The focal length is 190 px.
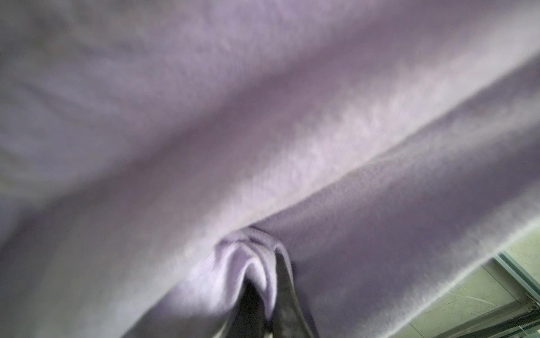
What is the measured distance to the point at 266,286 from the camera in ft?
0.235

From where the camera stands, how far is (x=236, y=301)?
3.04 inches

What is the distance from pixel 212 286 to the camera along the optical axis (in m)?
0.082

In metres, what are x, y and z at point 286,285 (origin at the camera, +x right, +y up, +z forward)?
(0.006, -0.046, 0.074)

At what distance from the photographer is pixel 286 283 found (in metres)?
0.075

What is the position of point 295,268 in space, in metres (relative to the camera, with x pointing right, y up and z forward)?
(0.016, -0.061, 0.116)

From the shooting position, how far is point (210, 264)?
0.083 m

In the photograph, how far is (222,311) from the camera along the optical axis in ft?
0.262

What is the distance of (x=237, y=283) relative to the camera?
77 mm

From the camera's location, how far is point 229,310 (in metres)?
0.078

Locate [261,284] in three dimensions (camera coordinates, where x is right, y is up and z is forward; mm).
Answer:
(-3, -44, 73)

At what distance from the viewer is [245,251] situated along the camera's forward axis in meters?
0.081
